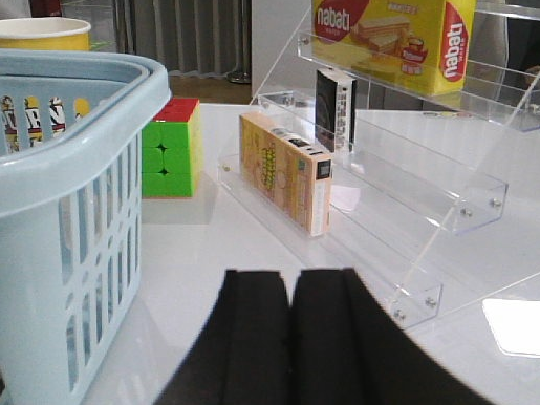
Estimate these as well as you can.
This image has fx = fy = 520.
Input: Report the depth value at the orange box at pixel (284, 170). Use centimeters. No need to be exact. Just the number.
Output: 52
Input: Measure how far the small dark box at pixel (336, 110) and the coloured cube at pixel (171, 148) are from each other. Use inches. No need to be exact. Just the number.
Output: 7
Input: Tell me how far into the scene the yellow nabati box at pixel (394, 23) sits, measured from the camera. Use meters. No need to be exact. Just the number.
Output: 0.47
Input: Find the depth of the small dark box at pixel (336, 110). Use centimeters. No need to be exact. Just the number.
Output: 50
